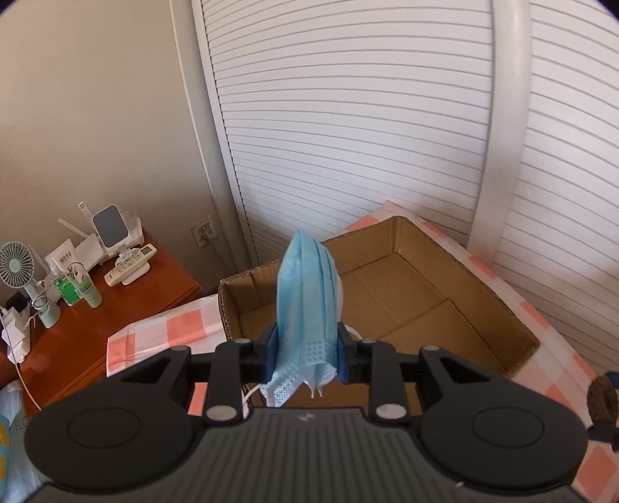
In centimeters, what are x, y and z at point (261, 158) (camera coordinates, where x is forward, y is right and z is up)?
(75.1, -12.1, 27.8)

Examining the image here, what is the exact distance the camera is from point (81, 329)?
445 mm

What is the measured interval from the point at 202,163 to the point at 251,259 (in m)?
0.446

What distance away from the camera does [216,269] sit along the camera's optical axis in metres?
1.081

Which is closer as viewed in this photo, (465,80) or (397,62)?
(465,80)

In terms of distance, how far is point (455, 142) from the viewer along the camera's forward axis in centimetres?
37.8

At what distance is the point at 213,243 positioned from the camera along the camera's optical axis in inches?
40.32

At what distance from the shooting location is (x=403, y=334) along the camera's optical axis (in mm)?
302

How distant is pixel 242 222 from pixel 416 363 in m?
0.991

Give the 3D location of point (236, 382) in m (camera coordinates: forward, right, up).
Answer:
(0.075, -0.019, -0.035)

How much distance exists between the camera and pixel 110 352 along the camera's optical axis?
33.7 centimetres

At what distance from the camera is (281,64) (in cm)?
51.2

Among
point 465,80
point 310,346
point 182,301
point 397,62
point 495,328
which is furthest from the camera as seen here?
point 182,301

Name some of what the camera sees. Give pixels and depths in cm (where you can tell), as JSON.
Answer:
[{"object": "brown scrunchie", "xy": [602, 402]}, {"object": "blue face mask", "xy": [308, 306], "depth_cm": 13.3}, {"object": "cardboard box", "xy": [418, 286], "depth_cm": 35.1}]

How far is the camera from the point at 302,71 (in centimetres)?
49.1

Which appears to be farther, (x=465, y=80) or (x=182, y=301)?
(x=182, y=301)

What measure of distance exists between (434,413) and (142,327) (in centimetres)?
41.8

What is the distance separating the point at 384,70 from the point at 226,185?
688mm
